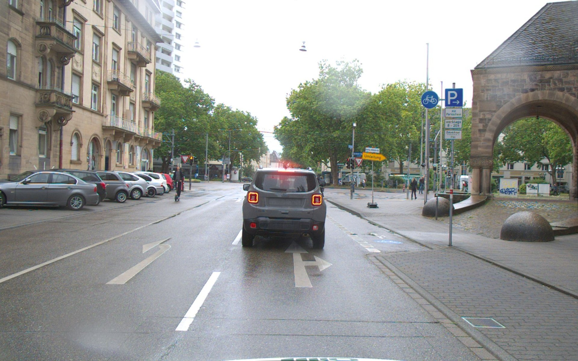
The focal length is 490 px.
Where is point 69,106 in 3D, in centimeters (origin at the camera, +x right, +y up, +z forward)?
(-1389, 419, 3017)

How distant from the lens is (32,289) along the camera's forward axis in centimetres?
642

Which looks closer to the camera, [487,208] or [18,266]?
[18,266]

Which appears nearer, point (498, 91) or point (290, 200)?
point (290, 200)

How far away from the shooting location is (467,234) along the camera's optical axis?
13866 millimetres

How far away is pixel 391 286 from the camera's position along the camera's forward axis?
705cm

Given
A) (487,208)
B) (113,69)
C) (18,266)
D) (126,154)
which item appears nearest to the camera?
(18,266)

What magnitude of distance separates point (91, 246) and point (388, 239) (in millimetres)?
7230

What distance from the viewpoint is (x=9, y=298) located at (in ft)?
19.3

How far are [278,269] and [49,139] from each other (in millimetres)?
26538

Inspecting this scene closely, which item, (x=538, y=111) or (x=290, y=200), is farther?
(x=538, y=111)

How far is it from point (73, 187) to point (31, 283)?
13179 millimetres

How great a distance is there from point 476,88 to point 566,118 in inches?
275

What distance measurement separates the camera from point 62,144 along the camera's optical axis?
31.2 meters

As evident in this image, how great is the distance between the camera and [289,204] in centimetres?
984

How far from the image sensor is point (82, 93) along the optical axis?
3452cm

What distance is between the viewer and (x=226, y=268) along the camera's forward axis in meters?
7.99

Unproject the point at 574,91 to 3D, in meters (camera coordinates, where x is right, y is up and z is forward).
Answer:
(13.31, 3.88, 23.01)

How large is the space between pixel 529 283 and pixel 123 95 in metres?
40.5

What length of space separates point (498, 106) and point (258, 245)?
1828 centimetres

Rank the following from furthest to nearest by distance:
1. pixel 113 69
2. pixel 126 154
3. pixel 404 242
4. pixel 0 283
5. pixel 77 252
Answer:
pixel 126 154 → pixel 113 69 → pixel 404 242 → pixel 77 252 → pixel 0 283

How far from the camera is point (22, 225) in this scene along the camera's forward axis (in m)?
14.0

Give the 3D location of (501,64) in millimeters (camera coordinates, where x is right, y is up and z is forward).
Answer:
(10417, 5381, 24340)
